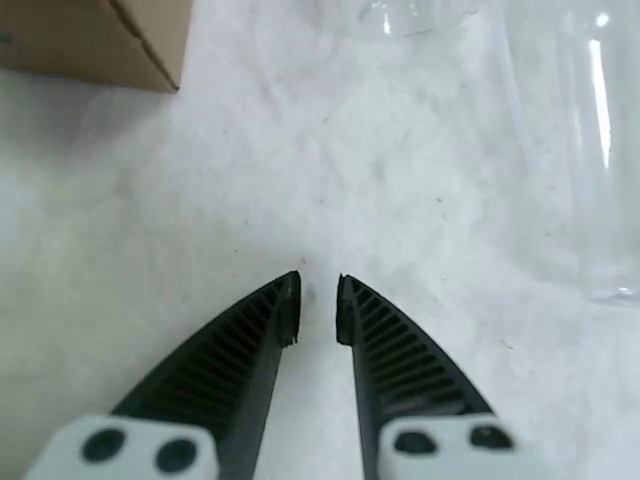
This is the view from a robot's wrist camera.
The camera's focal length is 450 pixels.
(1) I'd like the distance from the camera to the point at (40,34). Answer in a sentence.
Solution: From the lens, the point at (40,34) is about 136 millimetres away.
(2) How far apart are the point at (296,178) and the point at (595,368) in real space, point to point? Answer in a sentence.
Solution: The segment joining the point at (296,178) and the point at (595,368) has a length of 151 millimetres.
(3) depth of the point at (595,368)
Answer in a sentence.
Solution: The point at (595,368) lies at roughly 195 millimetres from the camera.
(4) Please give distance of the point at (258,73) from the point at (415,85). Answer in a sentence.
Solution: The actual distance between the point at (258,73) and the point at (415,85) is close to 67 millimetres.
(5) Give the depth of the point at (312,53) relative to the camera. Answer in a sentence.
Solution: The estimated depth of the point at (312,53) from the camera is 193 millimetres.
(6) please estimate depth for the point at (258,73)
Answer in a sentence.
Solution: From where the picture was taken, the point at (258,73) is about 190 millimetres away.
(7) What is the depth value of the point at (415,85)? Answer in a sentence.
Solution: The camera is separated from the point at (415,85) by 197 millimetres.
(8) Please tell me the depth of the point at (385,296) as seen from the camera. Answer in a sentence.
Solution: The camera sees the point at (385,296) at a depth of 188 millimetres.
